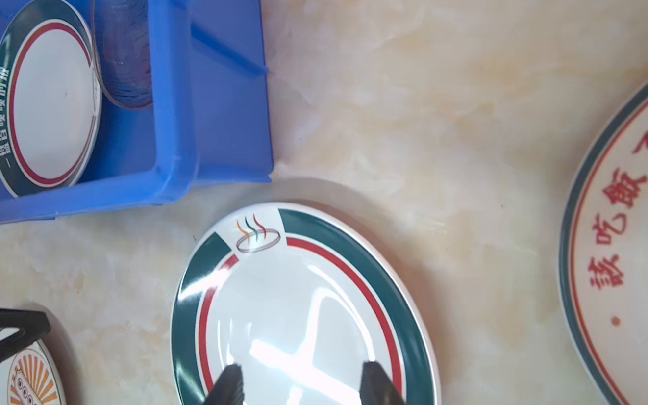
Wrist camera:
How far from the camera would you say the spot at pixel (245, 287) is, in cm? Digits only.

23.0

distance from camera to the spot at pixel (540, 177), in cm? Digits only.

16.3

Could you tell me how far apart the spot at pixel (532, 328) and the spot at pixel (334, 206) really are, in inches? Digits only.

4.5

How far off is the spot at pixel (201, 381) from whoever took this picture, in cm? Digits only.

23.4

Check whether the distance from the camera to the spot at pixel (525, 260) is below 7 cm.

no

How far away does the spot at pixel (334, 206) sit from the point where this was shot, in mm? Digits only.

204

